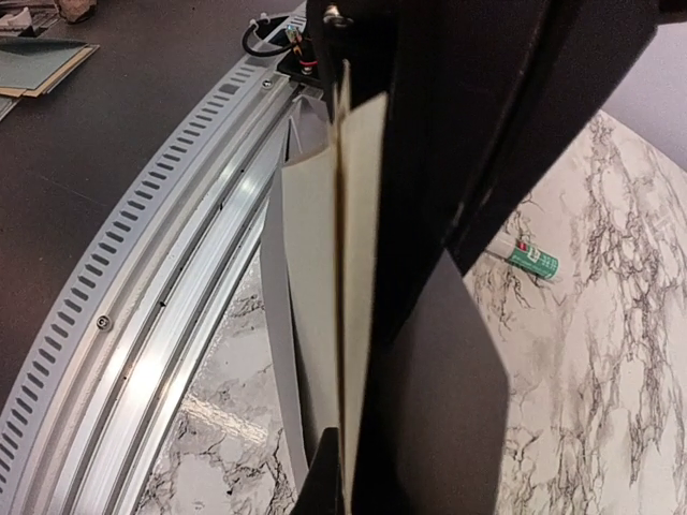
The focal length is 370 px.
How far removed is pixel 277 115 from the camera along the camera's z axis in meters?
0.335

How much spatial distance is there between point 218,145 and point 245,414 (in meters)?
0.225

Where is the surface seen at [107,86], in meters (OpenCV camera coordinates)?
(-0.254, -0.189, 0.332)

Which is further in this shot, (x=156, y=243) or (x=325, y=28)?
(x=156, y=243)

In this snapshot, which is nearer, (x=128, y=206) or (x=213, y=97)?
(x=128, y=206)

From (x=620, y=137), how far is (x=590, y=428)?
0.460 metres

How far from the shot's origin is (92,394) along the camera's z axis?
0.662 ft

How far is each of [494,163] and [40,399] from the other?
29.6cm

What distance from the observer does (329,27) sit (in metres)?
0.068

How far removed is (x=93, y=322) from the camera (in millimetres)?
224

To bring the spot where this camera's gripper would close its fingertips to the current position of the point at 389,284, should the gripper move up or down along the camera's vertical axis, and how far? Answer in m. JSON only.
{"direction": "up", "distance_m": 0.047}

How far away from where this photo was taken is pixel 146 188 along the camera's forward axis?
280mm

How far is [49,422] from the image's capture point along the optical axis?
0.186 m

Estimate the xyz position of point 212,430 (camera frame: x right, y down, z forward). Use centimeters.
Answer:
(-7.7, 11.0, 20.6)

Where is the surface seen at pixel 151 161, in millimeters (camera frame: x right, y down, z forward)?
(-162, -83, 294)

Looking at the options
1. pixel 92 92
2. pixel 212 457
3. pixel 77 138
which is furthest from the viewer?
pixel 92 92

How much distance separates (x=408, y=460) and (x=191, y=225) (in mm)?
249

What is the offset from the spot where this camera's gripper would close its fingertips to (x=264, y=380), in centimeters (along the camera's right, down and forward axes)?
(-4.6, 2.9, 13.2)

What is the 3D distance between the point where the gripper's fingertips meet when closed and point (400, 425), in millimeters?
36

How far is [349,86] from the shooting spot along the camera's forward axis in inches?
2.81

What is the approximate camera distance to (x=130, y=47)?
0.368 meters

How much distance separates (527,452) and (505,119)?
27.2cm

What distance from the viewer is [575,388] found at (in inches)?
9.87

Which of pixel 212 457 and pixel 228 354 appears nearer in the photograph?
pixel 212 457

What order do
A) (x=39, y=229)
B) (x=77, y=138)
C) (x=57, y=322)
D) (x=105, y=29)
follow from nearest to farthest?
(x=57, y=322)
(x=39, y=229)
(x=77, y=138)
(x=105, y=29)

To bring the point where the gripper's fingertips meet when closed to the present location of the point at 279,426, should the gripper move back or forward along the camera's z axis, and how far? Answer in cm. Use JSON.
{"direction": "forward", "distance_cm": 12.0}

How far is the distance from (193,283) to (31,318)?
141 millimetres
